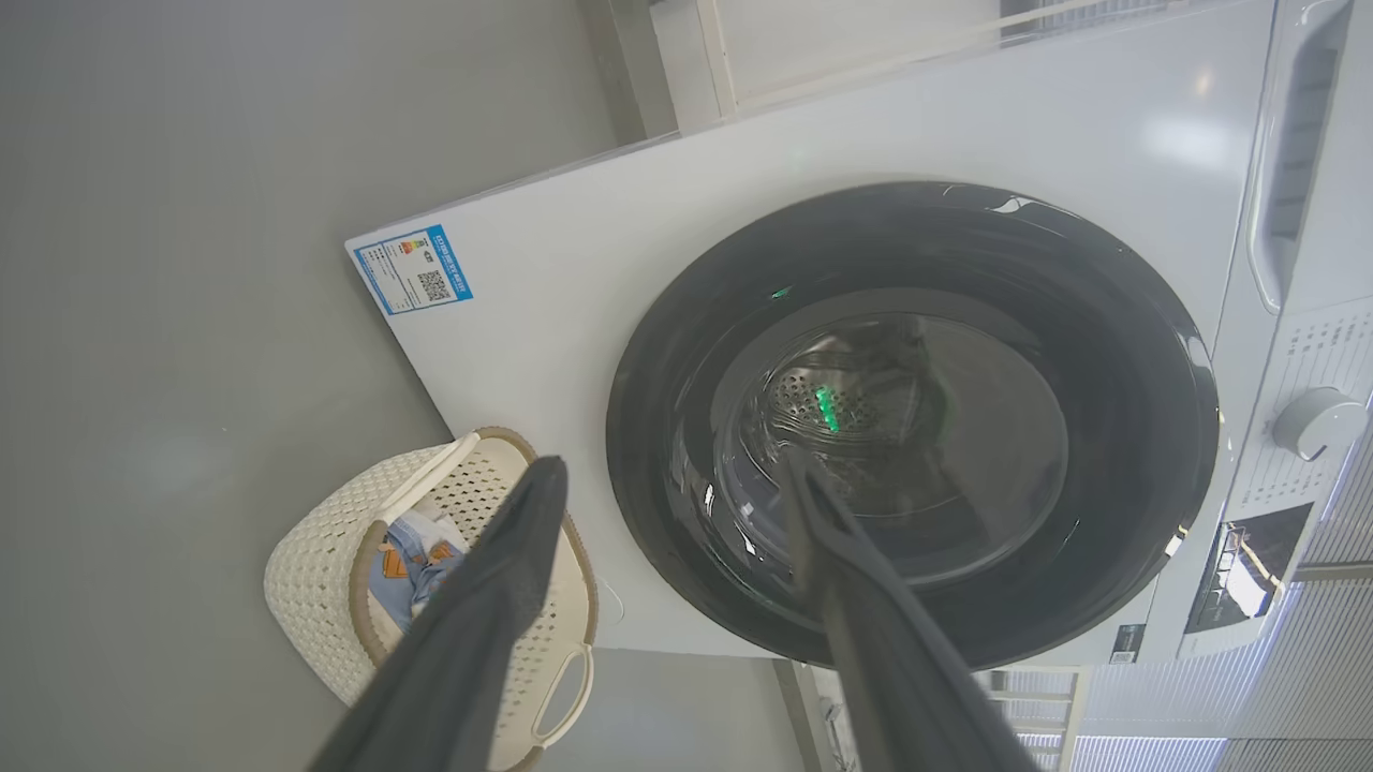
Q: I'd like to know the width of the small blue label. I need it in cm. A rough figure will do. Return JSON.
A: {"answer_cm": 6}
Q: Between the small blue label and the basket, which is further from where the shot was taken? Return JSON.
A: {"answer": "small blue label"}
